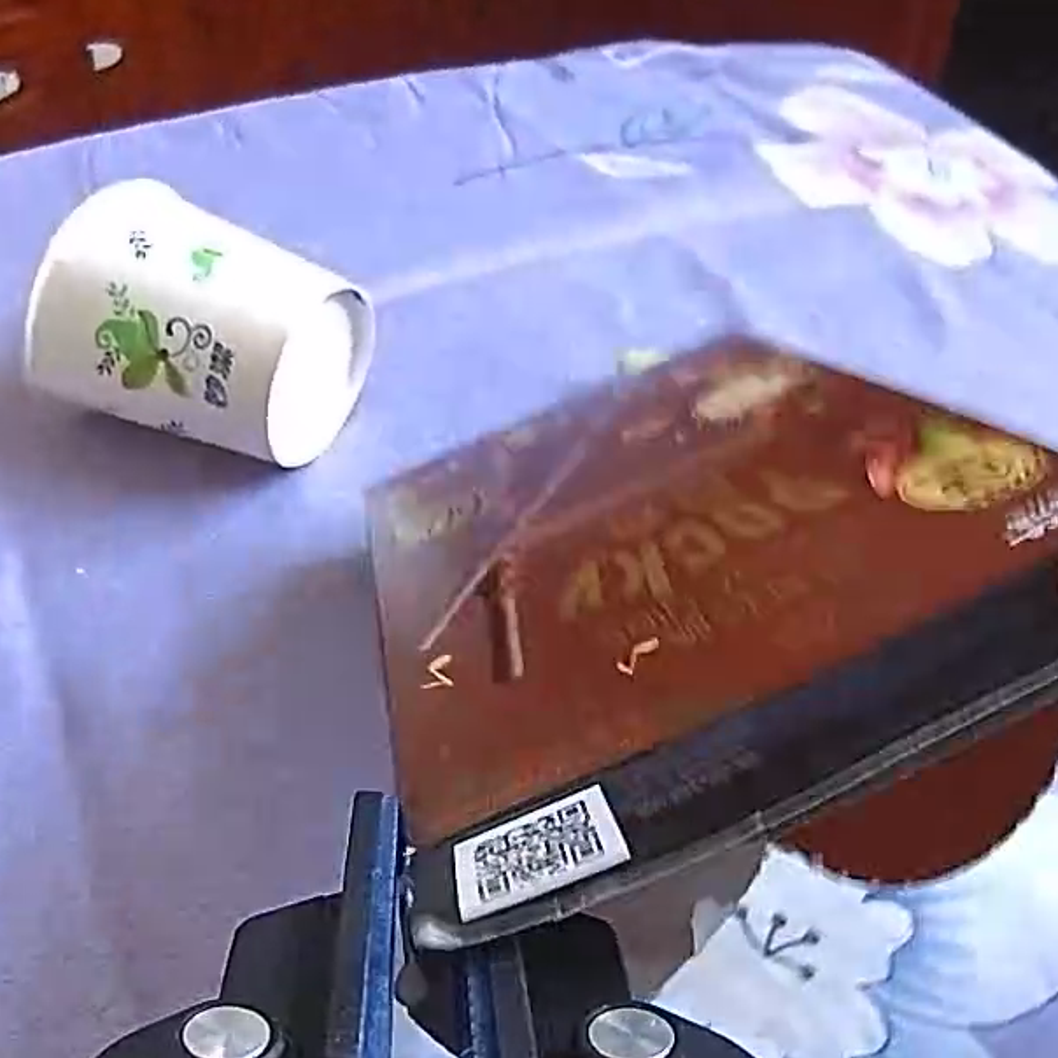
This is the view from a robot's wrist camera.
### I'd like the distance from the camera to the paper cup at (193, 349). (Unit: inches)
That's 10.8 inches.

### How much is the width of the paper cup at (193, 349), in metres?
About 0.061 metres across.

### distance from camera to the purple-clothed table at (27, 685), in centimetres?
Around 25.5 centimetres.

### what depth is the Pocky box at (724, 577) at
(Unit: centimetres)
The camera is 14.1 centimetres from the Pocky box at (724, 577).

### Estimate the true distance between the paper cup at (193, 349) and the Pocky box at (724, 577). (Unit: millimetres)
Estimated: 176 millimetres.

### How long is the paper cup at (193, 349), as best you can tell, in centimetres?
I'd guess 10.2 centimetres.

